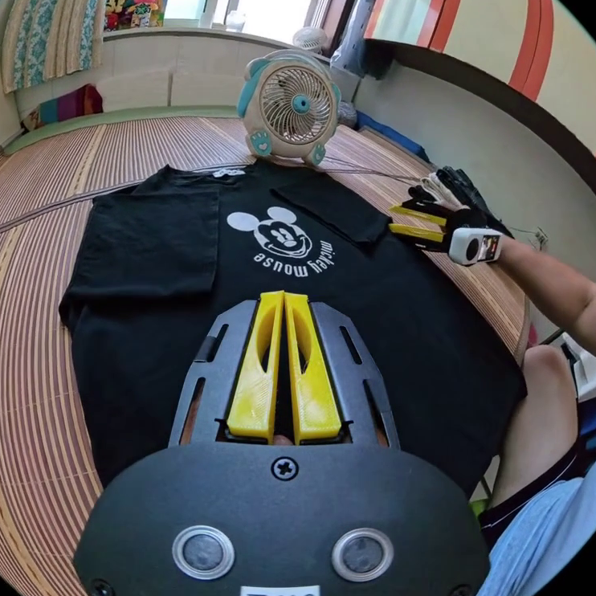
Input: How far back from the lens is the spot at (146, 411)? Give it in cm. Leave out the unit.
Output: 17.6
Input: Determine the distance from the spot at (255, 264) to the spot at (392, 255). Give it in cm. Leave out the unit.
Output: 31.8
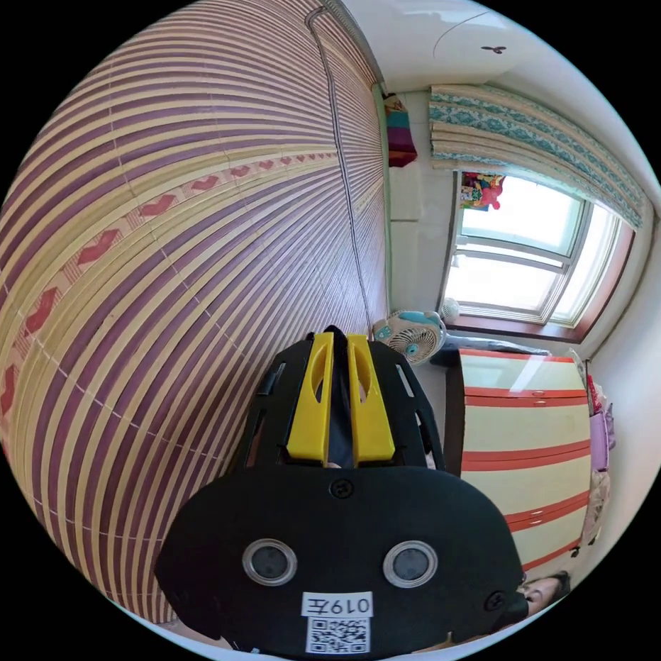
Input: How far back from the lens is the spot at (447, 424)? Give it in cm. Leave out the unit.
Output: 174.5
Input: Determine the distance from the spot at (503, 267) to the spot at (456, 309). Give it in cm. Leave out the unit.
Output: 79.6
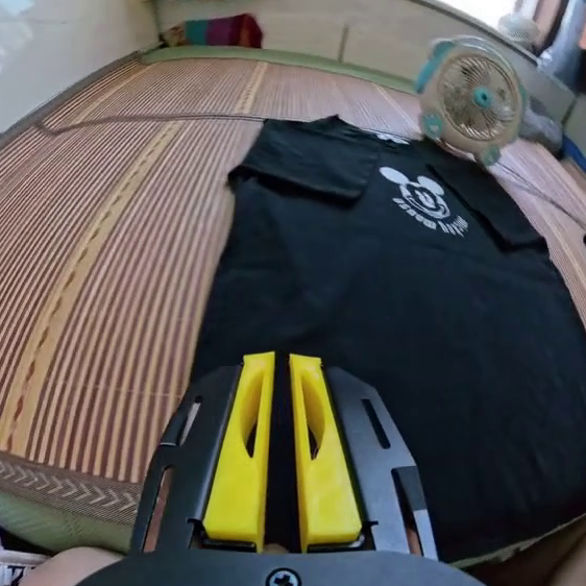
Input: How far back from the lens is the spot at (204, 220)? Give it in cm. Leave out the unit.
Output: 43.2
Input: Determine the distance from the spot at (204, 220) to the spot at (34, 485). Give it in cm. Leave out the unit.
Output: 40.7
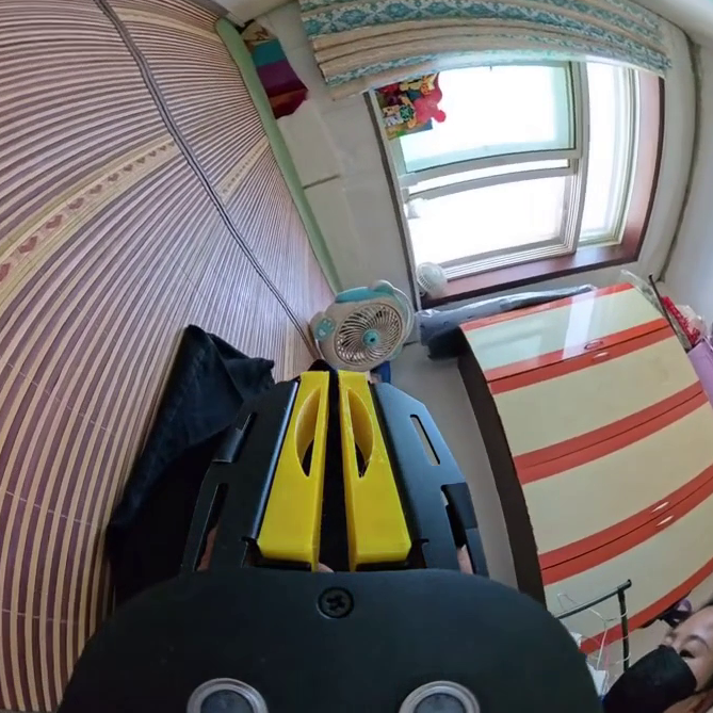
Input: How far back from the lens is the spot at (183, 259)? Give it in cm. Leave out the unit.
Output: 41.1
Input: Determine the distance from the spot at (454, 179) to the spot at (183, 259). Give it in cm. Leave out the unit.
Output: 230.1
